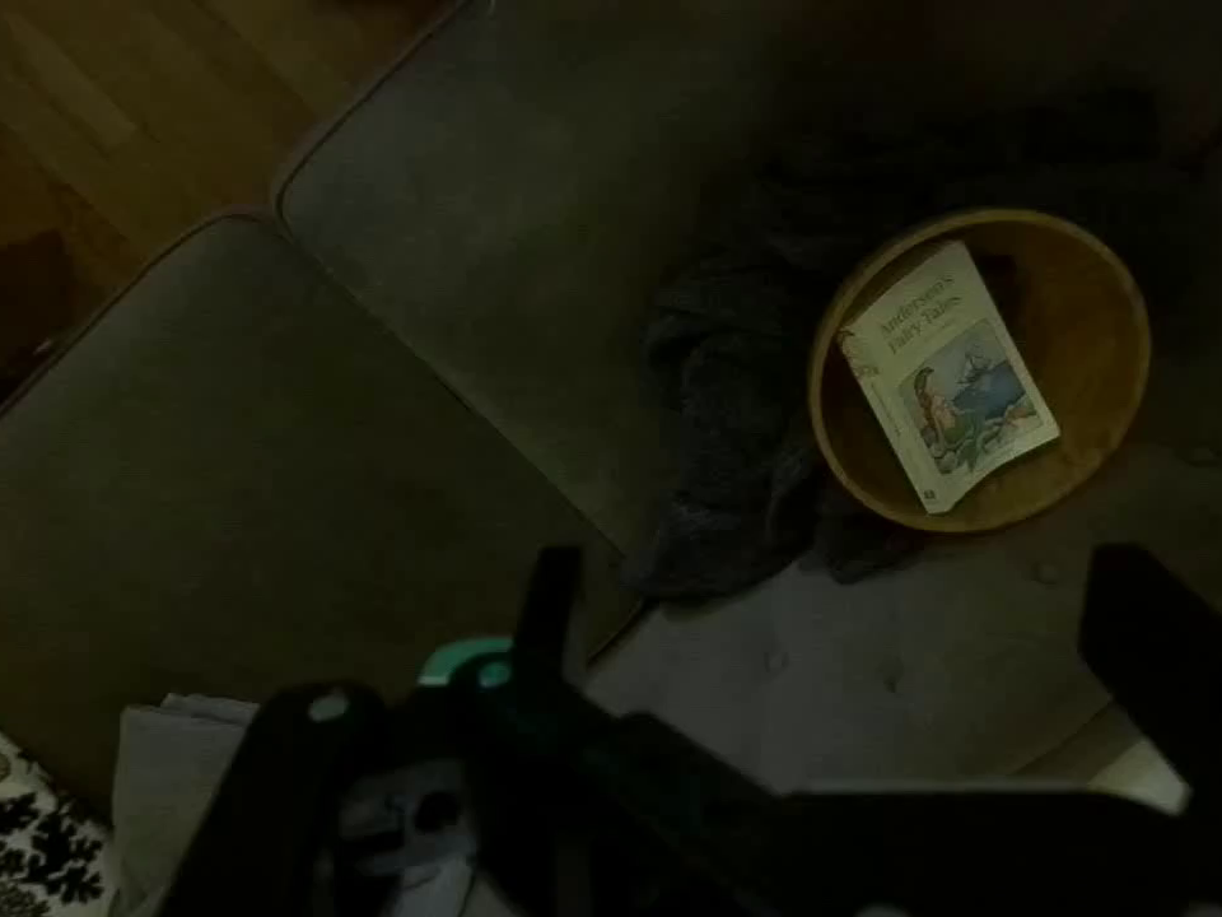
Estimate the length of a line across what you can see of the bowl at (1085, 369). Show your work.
True size: about 28.2 cm
Edges: (816, 445), (1141, 297)
Size in the image = sqrt((1141 - 816)^2 + (445 - 297)^2) = 357 px
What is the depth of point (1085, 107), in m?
0.801
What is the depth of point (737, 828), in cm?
8.2
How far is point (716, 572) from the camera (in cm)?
93.5
